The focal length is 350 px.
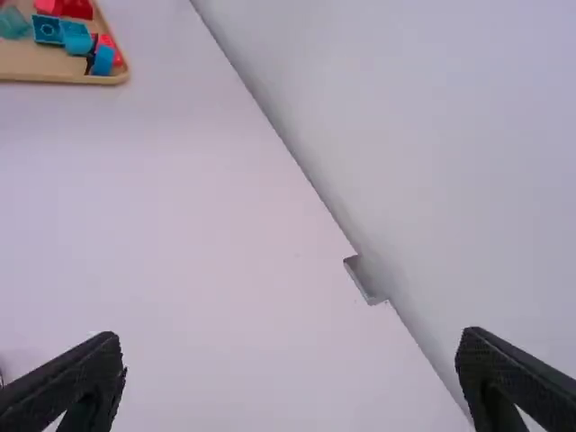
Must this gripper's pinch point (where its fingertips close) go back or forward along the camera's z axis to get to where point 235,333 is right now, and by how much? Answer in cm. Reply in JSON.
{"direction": "forward", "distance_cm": 22.7}

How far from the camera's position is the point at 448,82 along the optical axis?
0.357m

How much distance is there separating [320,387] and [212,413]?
0.100 m

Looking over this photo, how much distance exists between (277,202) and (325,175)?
98 mm

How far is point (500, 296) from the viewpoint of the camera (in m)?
0.342

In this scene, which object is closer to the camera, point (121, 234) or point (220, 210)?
point (121, 234)

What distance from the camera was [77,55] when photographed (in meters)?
0.474

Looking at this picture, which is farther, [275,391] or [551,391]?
[275,391]

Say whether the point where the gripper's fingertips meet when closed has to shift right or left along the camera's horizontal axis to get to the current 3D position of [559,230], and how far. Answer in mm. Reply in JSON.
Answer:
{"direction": "right", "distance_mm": 230}

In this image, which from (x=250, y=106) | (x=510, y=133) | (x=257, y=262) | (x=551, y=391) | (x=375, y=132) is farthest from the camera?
(x=250, y=106)

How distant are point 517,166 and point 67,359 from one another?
36.1 centimetres

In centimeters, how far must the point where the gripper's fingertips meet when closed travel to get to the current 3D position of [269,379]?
23.8

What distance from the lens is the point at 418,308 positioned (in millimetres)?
416

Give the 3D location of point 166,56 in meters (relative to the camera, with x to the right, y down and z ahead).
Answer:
(-0.198, -0.265, 0.567)

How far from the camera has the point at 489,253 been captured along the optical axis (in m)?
0.346

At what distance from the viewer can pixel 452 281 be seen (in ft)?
1.245

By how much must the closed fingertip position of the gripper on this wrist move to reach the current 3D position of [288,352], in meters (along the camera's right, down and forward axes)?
(-0.001, 0.089, 0.236)

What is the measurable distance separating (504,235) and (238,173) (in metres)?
0.308

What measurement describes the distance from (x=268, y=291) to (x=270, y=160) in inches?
8.26

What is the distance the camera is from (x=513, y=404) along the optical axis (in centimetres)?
7.6

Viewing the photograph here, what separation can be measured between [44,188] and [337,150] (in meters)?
0.345

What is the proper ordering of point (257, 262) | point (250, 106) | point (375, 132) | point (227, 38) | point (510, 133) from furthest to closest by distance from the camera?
point (227, 38)
point (250, 106)
point (375, 132)
point (257, 262)
point (510, 133)

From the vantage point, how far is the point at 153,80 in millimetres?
512

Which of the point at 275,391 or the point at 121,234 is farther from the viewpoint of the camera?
the point at 121,234

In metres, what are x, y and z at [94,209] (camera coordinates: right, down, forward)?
(-0.191, -0.011, 0.345)

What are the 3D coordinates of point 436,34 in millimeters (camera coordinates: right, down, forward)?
(152, -191, 359)

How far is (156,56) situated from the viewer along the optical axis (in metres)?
0.555
